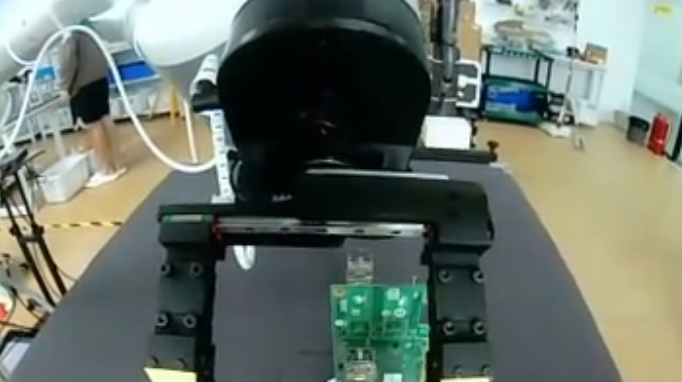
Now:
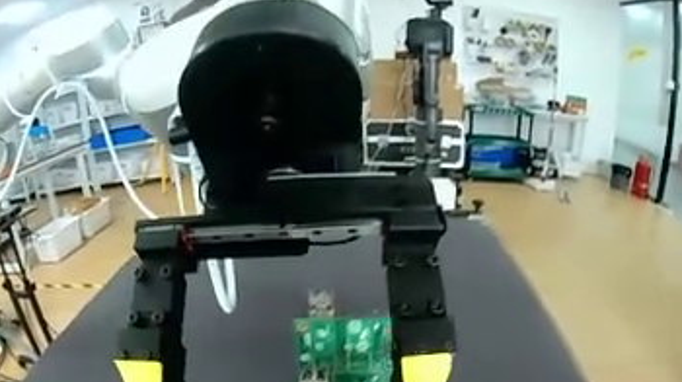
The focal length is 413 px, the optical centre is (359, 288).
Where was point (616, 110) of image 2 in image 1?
[637, 63]
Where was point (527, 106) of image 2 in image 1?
[545, 50]
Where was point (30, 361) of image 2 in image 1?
[40, 306]
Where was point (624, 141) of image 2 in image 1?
[643, 94]
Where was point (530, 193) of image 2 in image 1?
[546, 138]
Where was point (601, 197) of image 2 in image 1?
[616, 148]
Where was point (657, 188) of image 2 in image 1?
[674, 145]
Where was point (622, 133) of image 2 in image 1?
[641, 86]
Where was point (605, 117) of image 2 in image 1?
[624, 70]
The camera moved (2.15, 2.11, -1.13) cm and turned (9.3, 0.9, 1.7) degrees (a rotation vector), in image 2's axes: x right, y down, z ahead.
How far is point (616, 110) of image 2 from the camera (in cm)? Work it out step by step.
Match in image 1: (637, 63)
Lens distortion: too large to triangulate
Depth by eye: about 366.0 cm
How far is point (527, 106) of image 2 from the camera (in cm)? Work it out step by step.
Match in image 1: (545, 50)
Lens distortion: too large to triangulate
Depth by eye: about 368.1 cm
